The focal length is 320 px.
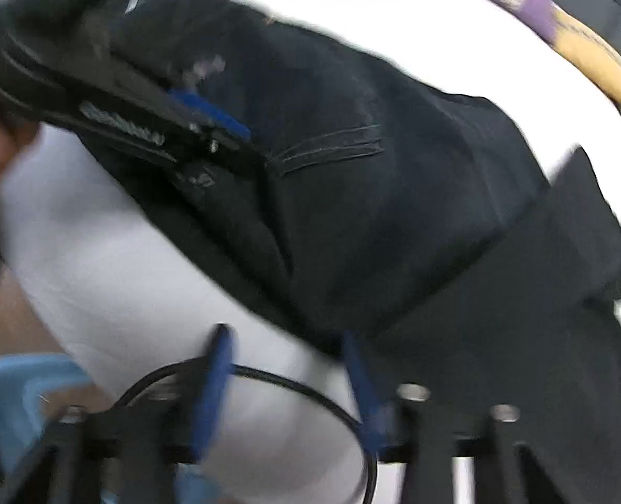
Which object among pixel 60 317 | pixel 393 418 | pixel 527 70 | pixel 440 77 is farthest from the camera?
pixel 527 70

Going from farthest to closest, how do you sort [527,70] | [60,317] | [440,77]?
[527,70] → [440,77] → [60,317]

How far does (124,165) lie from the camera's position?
5.97 inches

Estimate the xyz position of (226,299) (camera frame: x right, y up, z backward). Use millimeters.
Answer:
(-39, -22, -144)

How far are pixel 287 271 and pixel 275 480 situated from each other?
10.0 centimetres

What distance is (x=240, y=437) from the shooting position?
0.415 feet

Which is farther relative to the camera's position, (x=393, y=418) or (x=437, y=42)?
(x=437, y=42)

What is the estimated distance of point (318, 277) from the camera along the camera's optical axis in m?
0.14

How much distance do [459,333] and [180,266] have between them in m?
0.14

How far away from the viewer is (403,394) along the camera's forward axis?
0.255ft

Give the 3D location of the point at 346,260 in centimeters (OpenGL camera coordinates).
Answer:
(1.6, -0.4, -14.7)

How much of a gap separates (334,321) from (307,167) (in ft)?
0.26

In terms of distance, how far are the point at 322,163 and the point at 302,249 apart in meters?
0.05

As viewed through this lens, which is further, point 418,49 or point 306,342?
point 418,49

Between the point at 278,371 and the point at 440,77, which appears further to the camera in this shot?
the point at 440,77

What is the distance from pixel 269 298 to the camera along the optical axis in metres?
0.14

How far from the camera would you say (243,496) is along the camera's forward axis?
11.8 centimetres

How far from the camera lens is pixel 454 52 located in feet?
1.07

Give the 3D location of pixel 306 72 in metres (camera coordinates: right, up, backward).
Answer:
(-0.001, 0.115, -0.185)

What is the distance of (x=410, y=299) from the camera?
0.15 m

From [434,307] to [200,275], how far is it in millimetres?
113

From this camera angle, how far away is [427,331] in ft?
0.47

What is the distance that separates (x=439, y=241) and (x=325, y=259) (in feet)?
0.20
